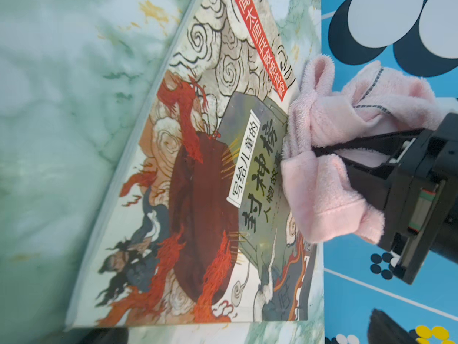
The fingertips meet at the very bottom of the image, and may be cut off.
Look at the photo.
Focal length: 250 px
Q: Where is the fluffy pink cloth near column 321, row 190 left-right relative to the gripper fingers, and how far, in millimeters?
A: right by 50 mm
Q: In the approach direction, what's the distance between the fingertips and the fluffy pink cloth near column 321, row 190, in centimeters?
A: about 7.5 cm
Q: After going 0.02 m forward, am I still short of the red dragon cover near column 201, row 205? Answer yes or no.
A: yes
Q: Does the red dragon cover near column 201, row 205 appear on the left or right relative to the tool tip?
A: left
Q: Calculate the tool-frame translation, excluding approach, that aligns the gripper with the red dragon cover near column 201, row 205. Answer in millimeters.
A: left by 19 mm, then up by 26 mm
